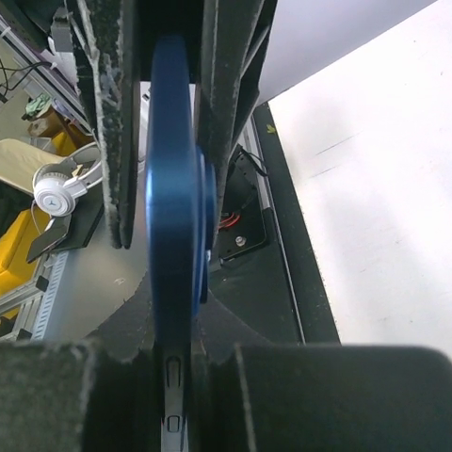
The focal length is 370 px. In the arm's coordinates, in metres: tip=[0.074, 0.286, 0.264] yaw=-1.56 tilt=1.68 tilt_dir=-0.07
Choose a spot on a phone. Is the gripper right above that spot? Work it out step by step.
Phone: pixel (174, 217)
Where the gripper would land: (363, 441)
Error right in the picture ~ 0.047 m (as if seen from straight overhead; perspective puts the point's pixel left of the landing spot)
Error up in the picture ~ -0.055 m (as if seen from straight overhead; perspective puts the point's pixel above the landing spot)
Picture right, in the arm's axes = (cos(yaw), sin(yaw)) = (cos(-1.56), sin(-1.56)) = (0.011, -1.000)
Picture up, in the arm's axes = (-sin(yaw), cos(yaw)) = (1.000, 0.011)
Move = error right * picture right + error up * picture up = 0.047 * (0.011, -1.000) + (-0.055) * (1.000, 0.011) = (-0.054, -0.048) m
Goal = tip + move = (0.074, 0.286) + (-0.054, -0.048) = (0.020, 0.238) m
Distance to move = sqrt((-0.054)**2 + (-0.048)**2) = 0.072 m
Lined up (within 0.02 m)? 0.072 >= 0.02, so no
